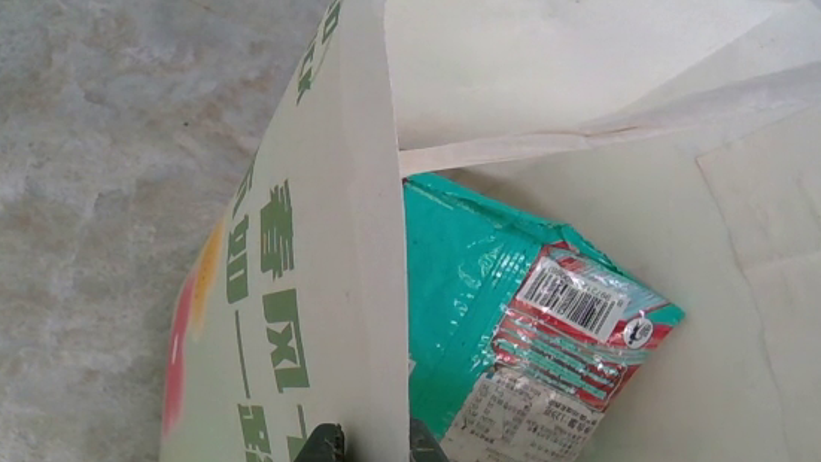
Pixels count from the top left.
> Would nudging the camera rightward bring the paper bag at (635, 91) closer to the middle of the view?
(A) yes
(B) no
A
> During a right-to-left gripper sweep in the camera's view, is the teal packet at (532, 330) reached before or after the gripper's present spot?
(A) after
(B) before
B
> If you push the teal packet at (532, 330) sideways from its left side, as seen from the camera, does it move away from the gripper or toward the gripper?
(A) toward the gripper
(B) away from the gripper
B
